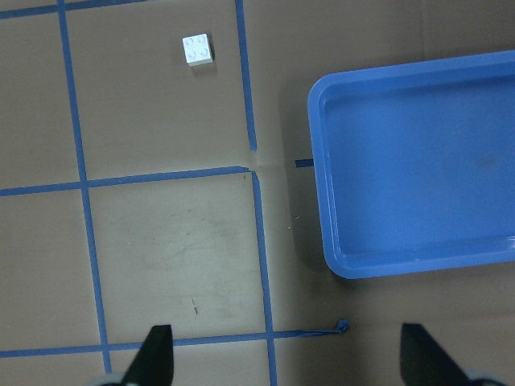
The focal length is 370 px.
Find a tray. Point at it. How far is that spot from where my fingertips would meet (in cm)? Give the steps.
Where the fingertips would meet: pixel (288, 327), depth ≈ 16.0 cm
Tray: pixel (414, 138), depth ≈ 50.2 cm
Ahead = object depth − fingertip depth = 50.2 − 16.0 = 34.2 cm
Right of the fingertips ≈ 19.5 cm
Down from the fingertips ≈ -13.1 cm
Straight-line distance = √(ahead² + right² + down²) = √(34.2² + 19.5² + (-13.1)²) = 41.5 cm
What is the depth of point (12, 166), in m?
0.53
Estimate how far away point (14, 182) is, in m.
0.53
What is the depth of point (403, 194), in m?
0.51
